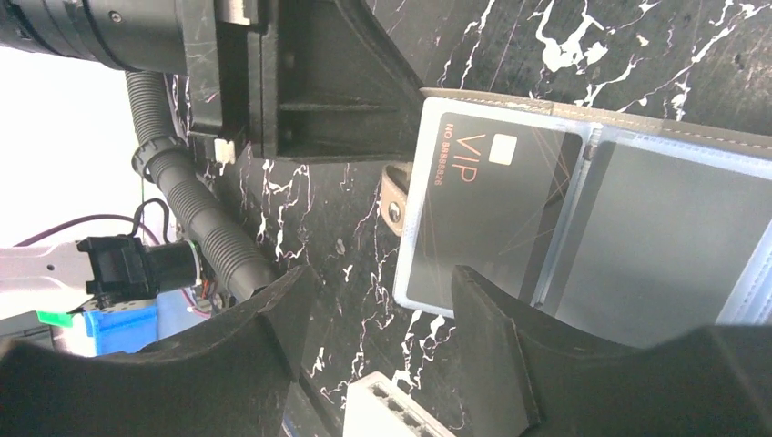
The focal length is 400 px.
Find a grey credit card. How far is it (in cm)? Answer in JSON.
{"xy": [494, 166], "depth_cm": 15.6}
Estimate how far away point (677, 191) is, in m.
0.120
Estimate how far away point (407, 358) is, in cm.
25.6
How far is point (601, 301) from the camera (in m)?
0.145
